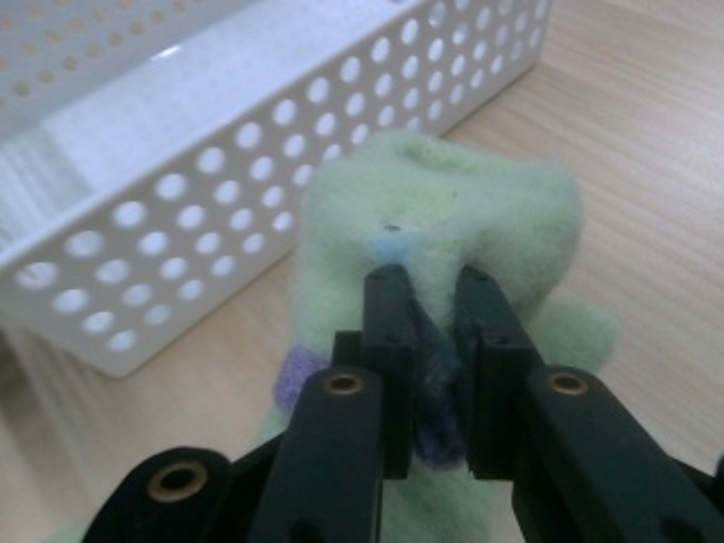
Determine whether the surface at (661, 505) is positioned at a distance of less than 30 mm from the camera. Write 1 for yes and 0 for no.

0

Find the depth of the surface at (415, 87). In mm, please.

203 mm

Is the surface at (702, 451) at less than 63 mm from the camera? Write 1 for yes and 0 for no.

0

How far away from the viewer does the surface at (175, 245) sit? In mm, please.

170 mm

